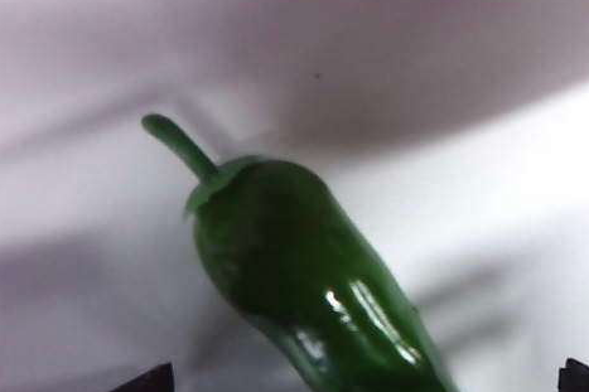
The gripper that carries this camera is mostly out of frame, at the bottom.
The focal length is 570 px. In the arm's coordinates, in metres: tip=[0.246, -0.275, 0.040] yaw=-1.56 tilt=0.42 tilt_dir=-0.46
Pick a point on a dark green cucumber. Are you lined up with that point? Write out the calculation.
Dark green cucumber: at (333, 329)
Spot straight below the gripper: (368, 381)
Offset right in the image ≈ -0.010 m
Offset up in the image ≈ 0.014 m
Image right, in the arm's axes = (cos(yaw), sin(yaw)) = (cos(-1.56), sin(-1.56)) = (0.011, -1.000)
Image up, in the arm's axes = (-sin(yaw), cos(yaw)) = (1.000, 0.011)
Move = offset right · image right + offset up · image up = -0.010 · (0.011, -1.000) + 0.014 · (1.000, 0.011) = (0.014, 0.010) m
Target = tip + move = (0.246, -0.275) + (0.014, 0.010) = (0.260, -0.265) m
Distance to move = √(0.014² + 0.010²) = 0.017 m
Lined up (within 0.02 m)? 0.017 < 0.02, so yes
